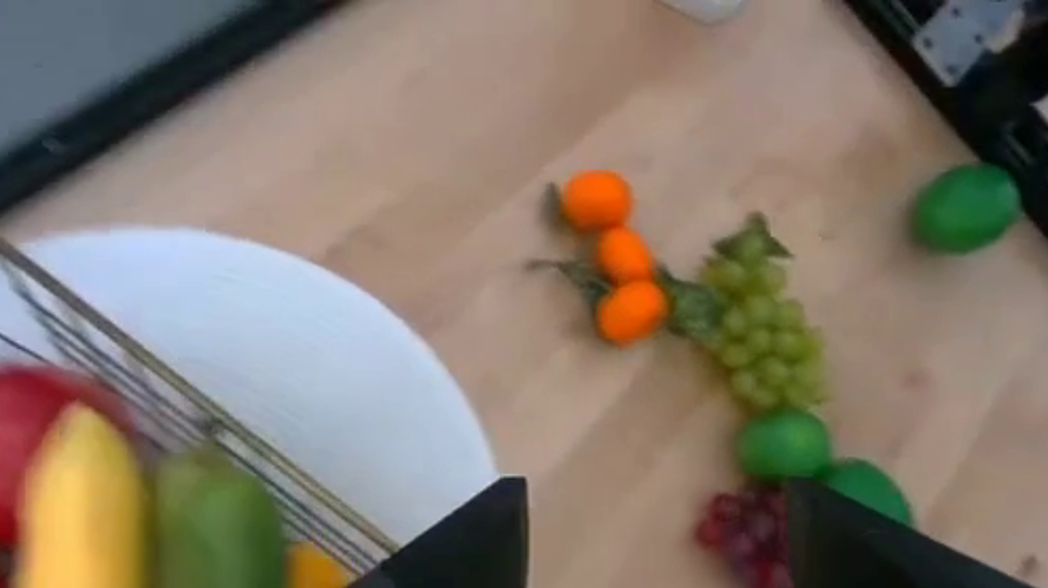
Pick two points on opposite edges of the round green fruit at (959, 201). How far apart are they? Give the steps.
Real span ≈ 6.3 cm
Edge pixels: (945, 172), (982, 246)
Apparent span = √((982 - 945)² + (246 - 172)²) = 83 px
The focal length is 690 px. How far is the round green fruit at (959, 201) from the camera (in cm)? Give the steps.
Depth = focal length · real span / apparent span = 690 · 6.3 / 83 = 52.4 cm
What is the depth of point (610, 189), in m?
0.427
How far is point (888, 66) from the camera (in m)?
0.584
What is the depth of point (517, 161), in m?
0.453
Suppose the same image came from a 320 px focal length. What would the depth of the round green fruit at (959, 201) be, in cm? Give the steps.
Depth = focal length · real span / apparent span = 320 · 6.3 / 83 = 24.3 cm
